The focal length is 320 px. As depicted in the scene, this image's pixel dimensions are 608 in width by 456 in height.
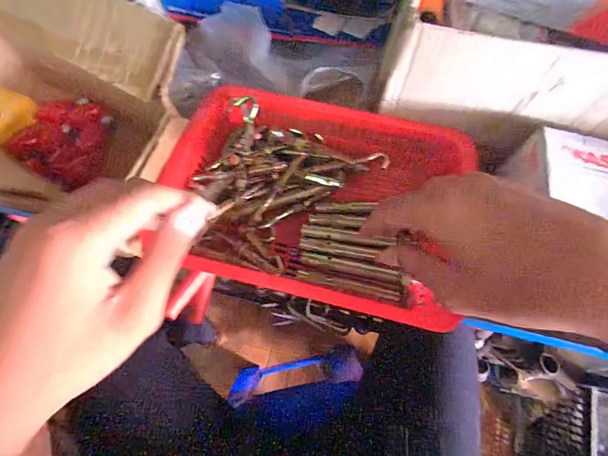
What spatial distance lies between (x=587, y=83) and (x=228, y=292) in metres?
0.948

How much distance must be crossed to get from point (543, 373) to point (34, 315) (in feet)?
3.112

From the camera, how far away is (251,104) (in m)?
0.332

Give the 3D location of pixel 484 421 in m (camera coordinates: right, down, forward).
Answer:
(0.505, 0.541, 0.902)

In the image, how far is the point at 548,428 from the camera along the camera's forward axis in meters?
0.790

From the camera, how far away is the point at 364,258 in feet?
1.031

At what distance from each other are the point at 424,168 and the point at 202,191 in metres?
0.218

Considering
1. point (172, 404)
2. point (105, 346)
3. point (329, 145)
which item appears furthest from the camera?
point (172, 404)

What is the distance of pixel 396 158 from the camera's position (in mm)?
340

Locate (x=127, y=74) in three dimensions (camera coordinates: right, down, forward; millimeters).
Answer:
(-151, -131, 275)

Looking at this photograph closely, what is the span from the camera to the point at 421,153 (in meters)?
0.331

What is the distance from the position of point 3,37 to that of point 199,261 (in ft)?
1.179

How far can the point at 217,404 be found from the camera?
574 millimetres

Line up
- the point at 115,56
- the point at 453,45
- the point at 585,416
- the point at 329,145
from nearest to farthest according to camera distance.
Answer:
the point at 453,45
the point at 115,56
the point at 329,145
the point at 585,416

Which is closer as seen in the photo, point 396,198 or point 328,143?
point 396,198

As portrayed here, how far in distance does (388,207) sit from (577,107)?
173 millimetres

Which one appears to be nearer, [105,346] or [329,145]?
[105,346]

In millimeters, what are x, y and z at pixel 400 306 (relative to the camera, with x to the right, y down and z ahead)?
(80, 66, 269)

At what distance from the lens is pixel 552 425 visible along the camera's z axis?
78.3cm

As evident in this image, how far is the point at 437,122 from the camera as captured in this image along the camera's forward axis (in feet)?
1.075

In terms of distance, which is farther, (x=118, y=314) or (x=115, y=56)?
(x=115, y=56)

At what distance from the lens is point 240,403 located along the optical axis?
0.586 meters

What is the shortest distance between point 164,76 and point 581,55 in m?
0.324
